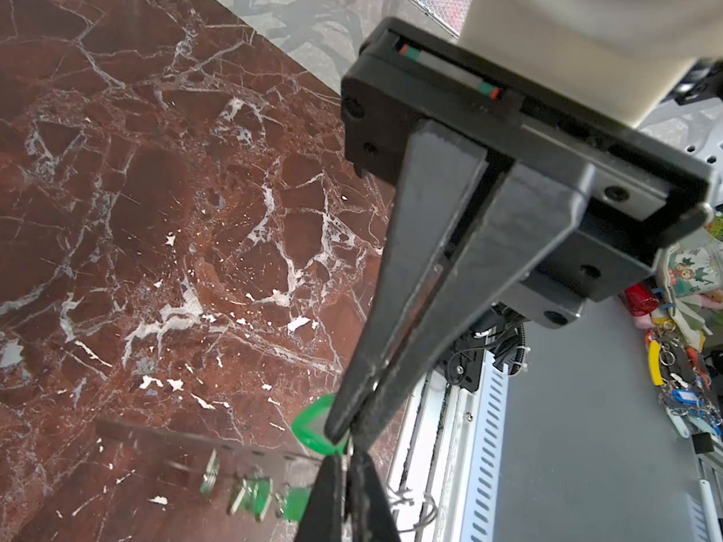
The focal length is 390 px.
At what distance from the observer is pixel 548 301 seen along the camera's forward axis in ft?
0.449

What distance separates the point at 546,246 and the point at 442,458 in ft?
1.298

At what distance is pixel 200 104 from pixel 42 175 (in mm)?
208

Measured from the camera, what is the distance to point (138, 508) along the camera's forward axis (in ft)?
0.960

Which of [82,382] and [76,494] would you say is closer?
[76,494]

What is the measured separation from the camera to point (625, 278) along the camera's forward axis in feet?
0.392

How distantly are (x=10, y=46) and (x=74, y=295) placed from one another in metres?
0.302

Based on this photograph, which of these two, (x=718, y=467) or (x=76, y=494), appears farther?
(x=718, y=467)

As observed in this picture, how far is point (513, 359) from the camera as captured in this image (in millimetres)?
553

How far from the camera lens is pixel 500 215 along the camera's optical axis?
94mm

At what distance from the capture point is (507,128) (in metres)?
0.100

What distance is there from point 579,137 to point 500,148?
26 millimetres

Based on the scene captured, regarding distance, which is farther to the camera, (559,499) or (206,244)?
(559,499)

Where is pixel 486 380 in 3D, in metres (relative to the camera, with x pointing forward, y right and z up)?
(0.513, 0.161, -0.131)

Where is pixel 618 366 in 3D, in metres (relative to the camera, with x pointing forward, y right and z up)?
(0.667, 0.427, -0.147)

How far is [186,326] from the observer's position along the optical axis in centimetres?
36.8

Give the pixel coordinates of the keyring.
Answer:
[319,425]

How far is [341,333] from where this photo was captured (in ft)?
1.466
